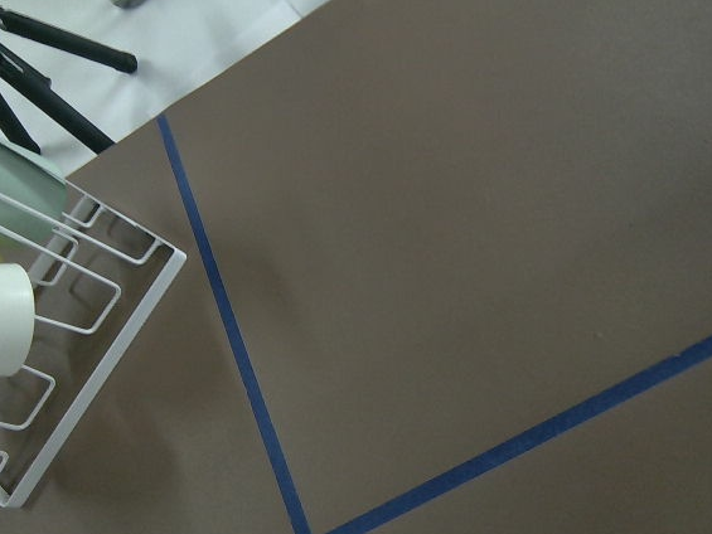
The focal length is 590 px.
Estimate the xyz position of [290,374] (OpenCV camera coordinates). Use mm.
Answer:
(-44, 72, 390)

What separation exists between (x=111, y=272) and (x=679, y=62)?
437mm

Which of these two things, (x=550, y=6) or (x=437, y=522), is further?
(x=550, y=6)

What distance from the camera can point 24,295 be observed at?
367 millimetres

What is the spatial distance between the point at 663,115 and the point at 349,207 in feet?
0.689

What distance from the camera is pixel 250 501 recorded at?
0.367 m

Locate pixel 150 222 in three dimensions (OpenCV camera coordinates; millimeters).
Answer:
(-171, -37, 488)

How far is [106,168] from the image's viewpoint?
534mm

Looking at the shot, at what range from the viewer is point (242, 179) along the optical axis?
47.1 cm

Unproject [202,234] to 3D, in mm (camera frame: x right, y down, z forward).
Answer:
(-121, -25, 464)

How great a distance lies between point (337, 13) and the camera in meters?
0.504

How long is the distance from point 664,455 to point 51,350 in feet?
1.444

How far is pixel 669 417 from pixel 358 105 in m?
0.302

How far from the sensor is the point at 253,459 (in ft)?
1.235

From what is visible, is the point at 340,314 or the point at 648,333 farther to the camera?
the point at 340,314

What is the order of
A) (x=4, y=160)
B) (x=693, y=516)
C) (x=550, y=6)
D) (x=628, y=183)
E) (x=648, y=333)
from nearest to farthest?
(x=693, y=516) < (x=648, y=333) < (x=628, y=183) < (x=4, y=160) < (x=550, y=6)

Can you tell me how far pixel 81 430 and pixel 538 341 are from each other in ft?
1.098

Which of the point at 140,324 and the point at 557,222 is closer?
the point at 557,222

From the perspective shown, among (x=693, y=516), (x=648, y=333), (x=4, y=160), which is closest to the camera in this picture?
(x=693, y=516)

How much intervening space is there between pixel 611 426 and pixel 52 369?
407mm

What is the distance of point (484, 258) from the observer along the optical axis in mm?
373

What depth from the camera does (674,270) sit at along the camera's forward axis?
1.082ft

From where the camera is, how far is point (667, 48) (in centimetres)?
38.3
